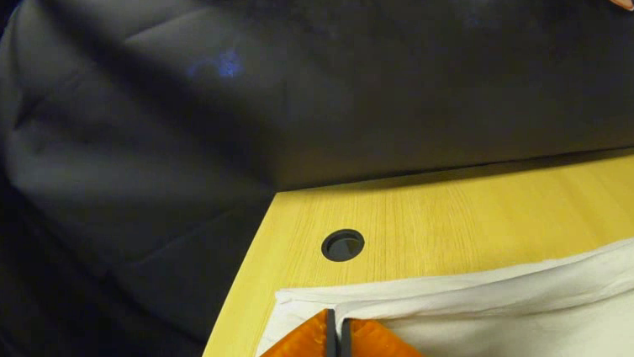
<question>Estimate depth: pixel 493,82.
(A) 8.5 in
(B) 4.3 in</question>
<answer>A</answer>
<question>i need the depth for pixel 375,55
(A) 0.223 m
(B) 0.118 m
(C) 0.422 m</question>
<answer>A</answer>
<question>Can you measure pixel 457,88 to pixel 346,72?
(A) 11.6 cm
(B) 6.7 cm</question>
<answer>A</answer>
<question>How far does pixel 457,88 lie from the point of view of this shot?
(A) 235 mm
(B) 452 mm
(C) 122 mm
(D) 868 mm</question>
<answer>A</answer>
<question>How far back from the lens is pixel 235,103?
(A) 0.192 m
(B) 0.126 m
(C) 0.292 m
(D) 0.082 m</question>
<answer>C</answer>
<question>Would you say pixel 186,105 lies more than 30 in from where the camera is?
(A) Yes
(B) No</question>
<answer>B</answer>
